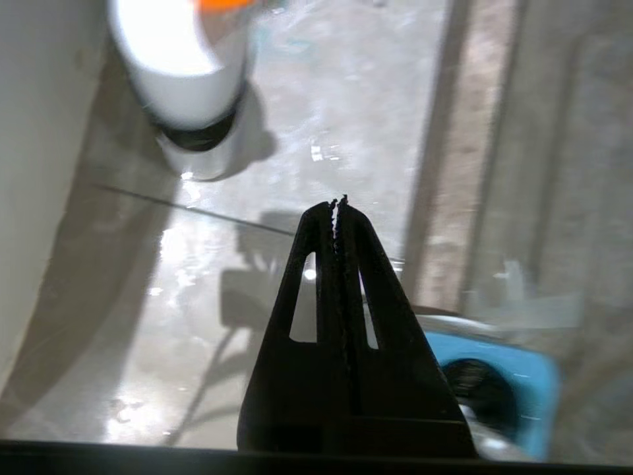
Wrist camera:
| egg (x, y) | Not found |
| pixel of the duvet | No duvet in view |
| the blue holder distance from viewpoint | 25.2 cm |
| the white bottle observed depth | 15.9 cm |
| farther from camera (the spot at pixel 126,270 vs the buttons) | Buttons not visible |
